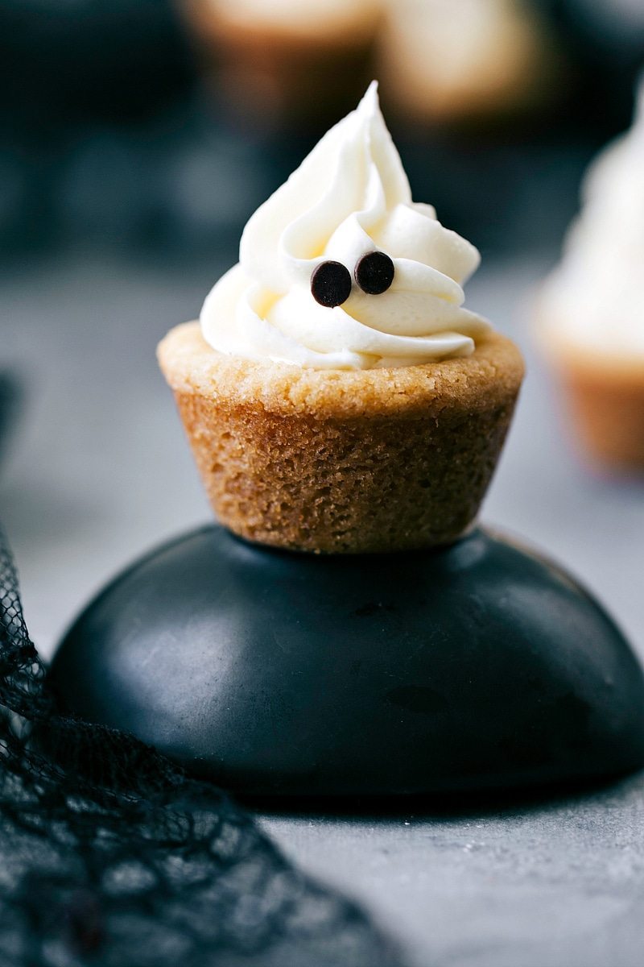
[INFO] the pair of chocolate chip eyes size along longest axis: 11 mm
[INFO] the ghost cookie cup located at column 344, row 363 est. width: 47 mm
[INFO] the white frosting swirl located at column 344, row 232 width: 33 mm
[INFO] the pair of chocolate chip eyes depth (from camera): 235 mm
